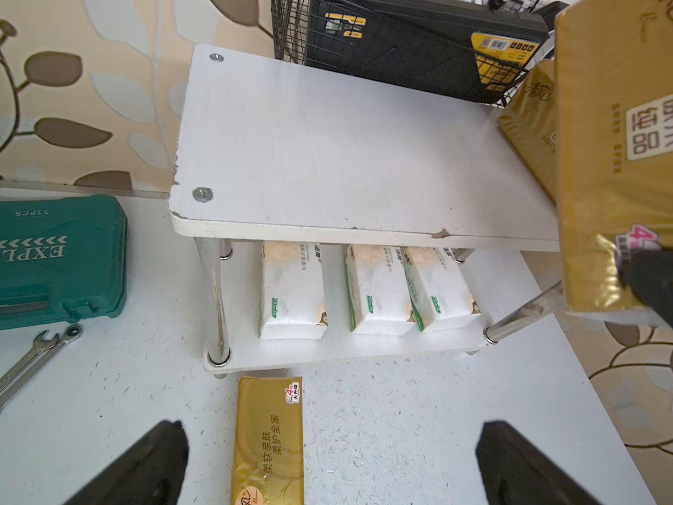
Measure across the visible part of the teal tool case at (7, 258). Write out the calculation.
Physical span ≈ 18.1 cm
Opposite edges: (6, 201), (10, 328)
Apparent span = √((10 - 6)² + (328 - 201)²) = 127 px
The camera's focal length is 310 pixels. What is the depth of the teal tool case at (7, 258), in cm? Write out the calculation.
Depth = focal length · physical span / apparent span = 310 · 18.1 / 127 = 44.2 cm
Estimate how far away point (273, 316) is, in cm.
40.7
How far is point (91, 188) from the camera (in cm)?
58.9
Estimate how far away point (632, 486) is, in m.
0.547
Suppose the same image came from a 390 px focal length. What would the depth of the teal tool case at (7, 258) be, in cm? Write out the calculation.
Depth = focal length · physical span / apparent span = 390 · 18.1 / 127 = 55.6 cm
